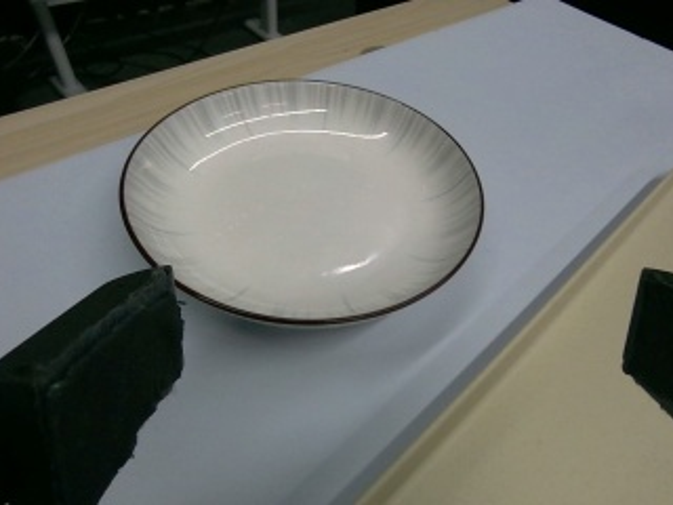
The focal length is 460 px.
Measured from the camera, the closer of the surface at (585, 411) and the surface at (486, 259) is the surface at (585, 411).
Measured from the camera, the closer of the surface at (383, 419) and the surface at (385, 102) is the surface at (383, 419).
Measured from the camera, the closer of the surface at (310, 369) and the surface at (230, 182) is the surface at (310, 369).
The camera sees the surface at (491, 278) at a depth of 24.7 cm.
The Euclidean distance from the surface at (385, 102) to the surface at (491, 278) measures 12.9 cm.
